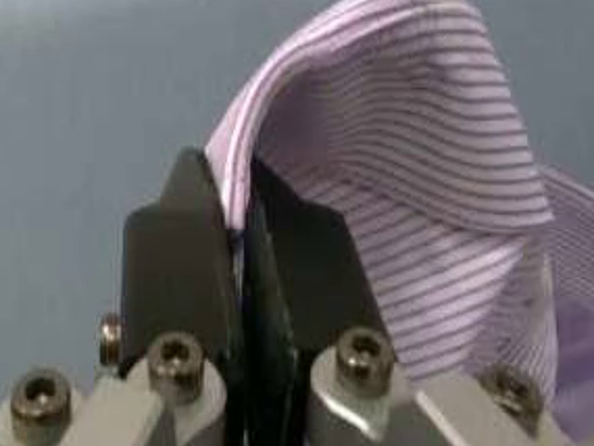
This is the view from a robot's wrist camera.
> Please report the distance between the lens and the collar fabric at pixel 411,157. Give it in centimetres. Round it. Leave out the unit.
17
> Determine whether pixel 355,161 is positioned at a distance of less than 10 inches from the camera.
yes
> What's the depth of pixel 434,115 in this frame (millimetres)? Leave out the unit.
165
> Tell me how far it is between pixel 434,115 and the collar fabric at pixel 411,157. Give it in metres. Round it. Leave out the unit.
0.01
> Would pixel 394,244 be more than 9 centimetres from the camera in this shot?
yes
